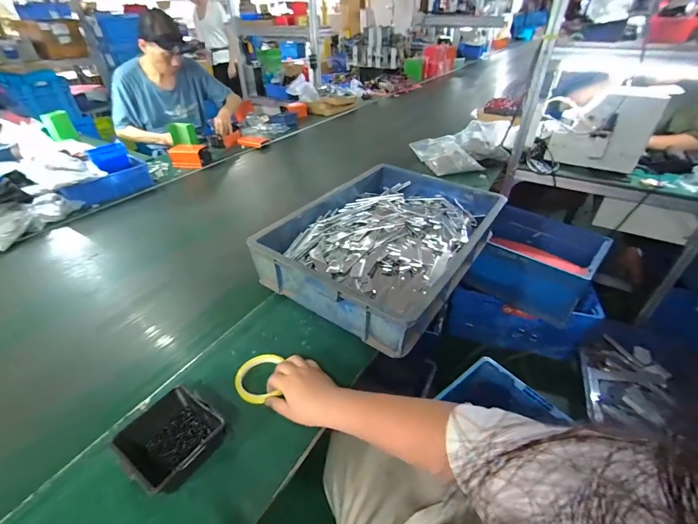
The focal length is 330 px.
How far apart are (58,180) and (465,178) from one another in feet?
4.962

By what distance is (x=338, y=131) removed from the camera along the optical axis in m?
2.449

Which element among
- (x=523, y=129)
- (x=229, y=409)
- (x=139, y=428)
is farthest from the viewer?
(x=523, y=129)

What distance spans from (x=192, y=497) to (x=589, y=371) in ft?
5.289

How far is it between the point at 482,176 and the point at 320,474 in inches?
47.37

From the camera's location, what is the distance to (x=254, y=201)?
2249 millimetres

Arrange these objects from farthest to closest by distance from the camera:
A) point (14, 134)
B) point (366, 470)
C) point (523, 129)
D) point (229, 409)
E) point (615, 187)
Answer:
1. point (14, 134)
2. point (523, 129)
3. point (615, 187)
4. point (366, 470)
5. point (229, 409)

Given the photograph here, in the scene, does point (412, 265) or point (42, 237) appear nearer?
point (412, 265)

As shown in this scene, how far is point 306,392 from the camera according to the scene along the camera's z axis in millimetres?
544

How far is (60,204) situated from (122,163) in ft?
0.807

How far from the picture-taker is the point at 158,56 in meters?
1.505

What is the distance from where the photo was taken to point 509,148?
149.4 centimetres

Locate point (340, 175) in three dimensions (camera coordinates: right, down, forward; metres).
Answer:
(-0.063, -0.665, 2.575)

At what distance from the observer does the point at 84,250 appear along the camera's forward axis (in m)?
1.146

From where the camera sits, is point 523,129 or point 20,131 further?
point 20,131

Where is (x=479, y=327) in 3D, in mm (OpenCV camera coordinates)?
(666, 333, 1695)

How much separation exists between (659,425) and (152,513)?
161.3cm

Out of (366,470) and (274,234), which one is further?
(274,234)

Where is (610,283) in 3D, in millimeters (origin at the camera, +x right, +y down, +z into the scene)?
(1445, 120, 1841)

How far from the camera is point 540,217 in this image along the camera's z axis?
1.479 m

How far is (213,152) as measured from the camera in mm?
1983

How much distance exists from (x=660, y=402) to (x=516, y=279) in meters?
0.767

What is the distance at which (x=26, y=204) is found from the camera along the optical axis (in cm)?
107.2
